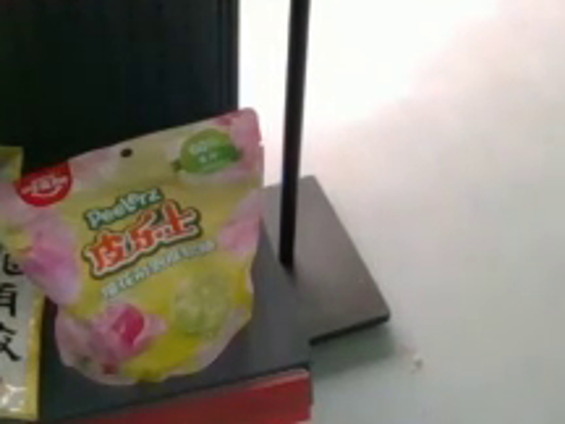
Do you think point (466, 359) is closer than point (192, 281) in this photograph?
No

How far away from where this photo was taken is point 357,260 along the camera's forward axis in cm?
140.5

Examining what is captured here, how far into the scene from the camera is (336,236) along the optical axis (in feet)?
4.697

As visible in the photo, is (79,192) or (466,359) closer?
(79,192)

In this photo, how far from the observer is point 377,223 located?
1.508m

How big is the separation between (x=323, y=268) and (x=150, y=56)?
2.245 feet

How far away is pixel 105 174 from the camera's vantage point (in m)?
0.523

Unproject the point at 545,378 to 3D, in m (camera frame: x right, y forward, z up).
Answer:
(0.396, 1.362, -0.251)

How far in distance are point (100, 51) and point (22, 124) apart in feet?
0.341

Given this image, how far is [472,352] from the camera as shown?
137.8 centimetres

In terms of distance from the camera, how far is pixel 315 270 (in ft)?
4.562

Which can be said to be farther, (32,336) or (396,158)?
(396,158)

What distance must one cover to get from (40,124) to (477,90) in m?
1.132

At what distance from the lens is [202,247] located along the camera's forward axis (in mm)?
589

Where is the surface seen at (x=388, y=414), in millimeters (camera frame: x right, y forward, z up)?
(154, 1301, -296)

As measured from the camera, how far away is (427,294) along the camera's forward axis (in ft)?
4.700

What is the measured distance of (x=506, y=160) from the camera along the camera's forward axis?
1623 mm

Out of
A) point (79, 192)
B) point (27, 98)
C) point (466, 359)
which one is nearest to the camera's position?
point (79, 192)

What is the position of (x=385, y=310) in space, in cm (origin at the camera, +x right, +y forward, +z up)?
(15.8, 136.1, -15.1)

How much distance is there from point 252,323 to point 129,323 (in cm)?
12.5

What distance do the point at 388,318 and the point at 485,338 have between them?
0.152 metres

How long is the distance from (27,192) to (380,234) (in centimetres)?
103.7

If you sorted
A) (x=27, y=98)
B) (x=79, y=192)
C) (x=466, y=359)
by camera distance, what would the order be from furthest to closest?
(x=466, y=359)
(x=27, y=98)
(x=79, y=192)
